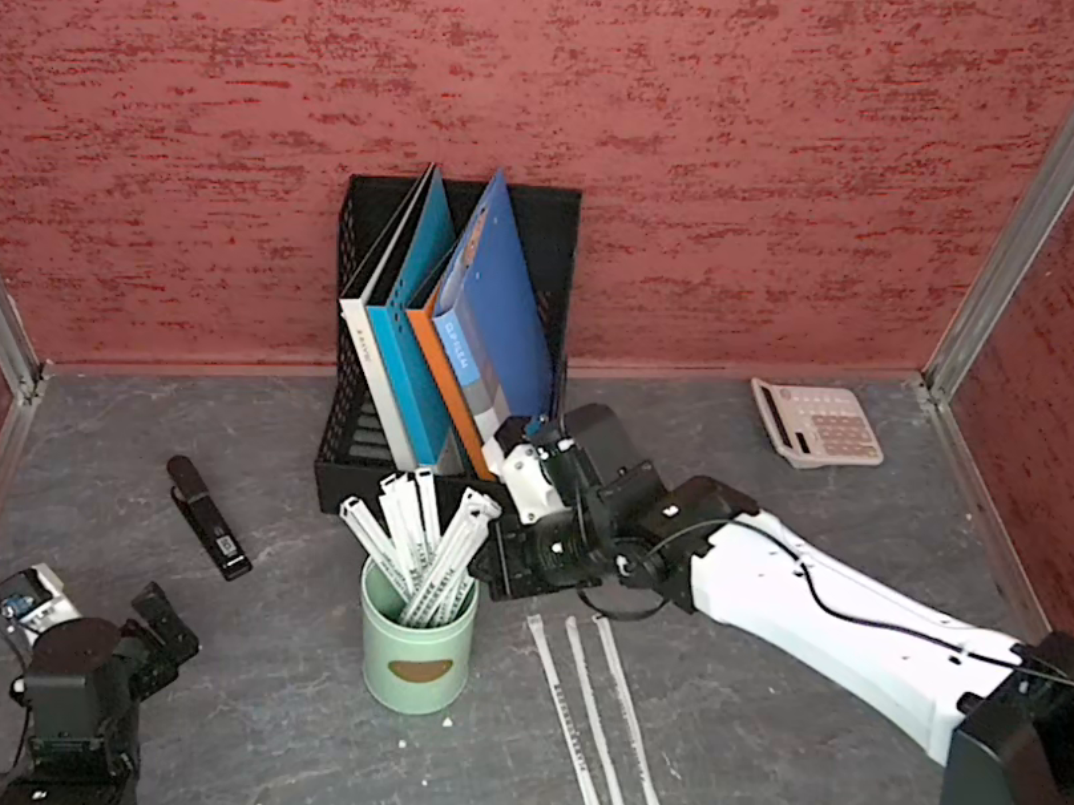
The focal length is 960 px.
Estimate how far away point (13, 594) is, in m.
0.725
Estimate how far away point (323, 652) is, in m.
0.984
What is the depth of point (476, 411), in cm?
94.0
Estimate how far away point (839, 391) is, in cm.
121.0
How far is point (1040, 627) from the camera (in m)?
1.066
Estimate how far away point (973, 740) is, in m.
0.453
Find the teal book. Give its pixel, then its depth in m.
(394, 330), 0.879 m
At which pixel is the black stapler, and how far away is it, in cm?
(189, 493), 106.5 cm
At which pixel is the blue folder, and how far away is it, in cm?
(500, 336), 101.8 cm
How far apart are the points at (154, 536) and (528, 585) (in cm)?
49.8
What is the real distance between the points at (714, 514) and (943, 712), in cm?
18.2
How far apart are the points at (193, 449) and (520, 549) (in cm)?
53.5
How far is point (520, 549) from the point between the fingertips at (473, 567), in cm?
10.3
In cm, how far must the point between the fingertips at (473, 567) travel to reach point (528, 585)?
10.3
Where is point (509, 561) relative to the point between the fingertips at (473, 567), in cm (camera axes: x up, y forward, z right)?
1.6, -10.4, 2.5
